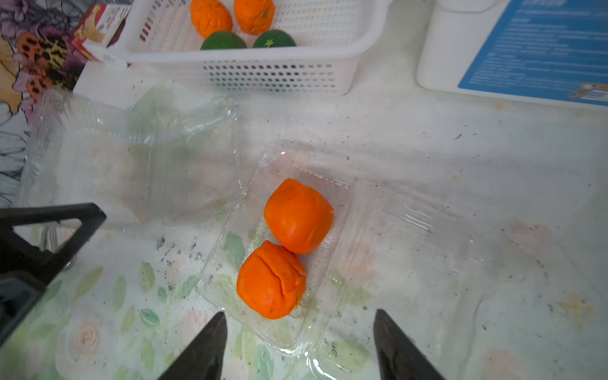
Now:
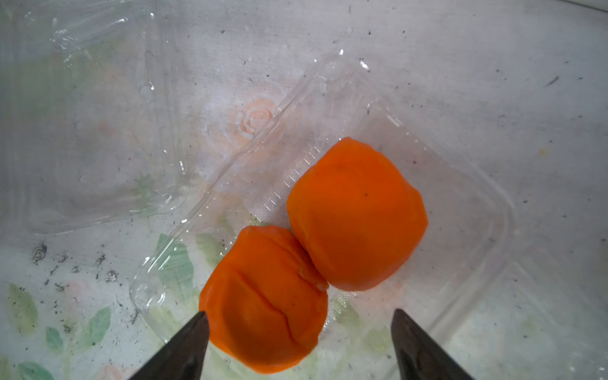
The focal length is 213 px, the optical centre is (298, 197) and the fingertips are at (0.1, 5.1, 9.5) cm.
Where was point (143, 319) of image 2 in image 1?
[214, 281]
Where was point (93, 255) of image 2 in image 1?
[189, 243]
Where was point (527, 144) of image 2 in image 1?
[446, 173]
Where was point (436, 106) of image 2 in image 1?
[388, 154]
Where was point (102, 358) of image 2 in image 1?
[188, 306]
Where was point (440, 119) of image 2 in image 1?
[390, 161]
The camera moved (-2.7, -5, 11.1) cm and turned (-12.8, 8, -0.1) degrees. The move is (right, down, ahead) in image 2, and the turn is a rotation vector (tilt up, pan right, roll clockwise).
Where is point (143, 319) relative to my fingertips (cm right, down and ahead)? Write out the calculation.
Same point in image 1: (214, 281)
Lens distortion: small
Without the rotation = (214, 281) rotated by (12.8, -8, 0.1) degrees = (184, 233)
Disparity in y = 233 − 319 = -86 px
Pixels from centre = 233 − 197 = 36 px
Depth = (focal length × move down − pixels from centre × move ahead) / disparity = (213 × (-5) − 36 × 11.1) / (-86) = (-1065 − 399.6) / (-86) = -1464.6 / (-86) = 17.0 cm
Right of the camera ≈ -12.4 cm
Down from the camera ≈ 9.1 cm
From the fingertips = (right, down, depth) − fingertips = (-12.4, 9.1, 17.0) − (0.1, 5.1, 9.5) = (-12.5, 4.0, 7.5) cm
Between the fingers? no
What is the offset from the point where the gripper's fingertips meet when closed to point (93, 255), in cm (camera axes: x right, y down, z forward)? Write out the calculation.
Same point in image 1: (189, 243)
Lens distortion: small
Without the rotation = (189, 243) rotated by (12.8, -8, 0.1) degrees = (151, 196)
Disparity in y = 196 − 255 = -59 px
Pixels from centre = 196 − 197 = -1 px
Depth = (focal length × move down − pixels from centre × move ahead) / disparity = (213 × (-5) − (-1) × 11.1) / (-59) = (-1065 − (-11.1)) / (-59) = -1053.9 / (-59) = 17.9 cm
Right of the camera ≈ -17.3 cm
Down from the camera ≈ 4.5 cm
From the fingertips = (right, down, depth) − fingertips = (-17.3, 4.5, 17.9) − (0.1, 5.1, 9.5) = (-17.4, -0.6, 8.4) cm
Between the fingers? no
